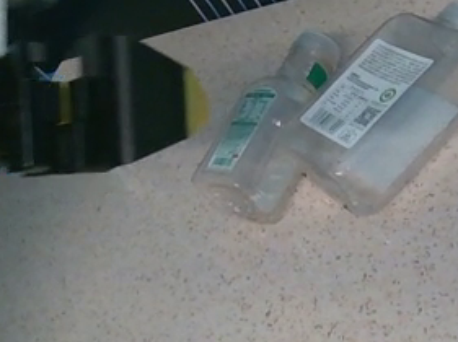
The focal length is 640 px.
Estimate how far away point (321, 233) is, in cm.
46.1
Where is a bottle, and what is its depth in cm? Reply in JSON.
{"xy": [245, 168], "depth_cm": 45.7}
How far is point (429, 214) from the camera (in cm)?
42.6
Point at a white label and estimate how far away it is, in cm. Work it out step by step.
Pixel: (372, 83)
Opposite edges: (323, 134), (403, 51)
Apparent size = √((403 − 323)² + (134 − 51)²) = 115 px
Real size ≈ 8.2 cm
Distance from the camera = focal length × real size ÷ apparent size = 640 × 8.2 ÷ 115 = 45.6 cm
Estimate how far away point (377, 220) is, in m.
0.44
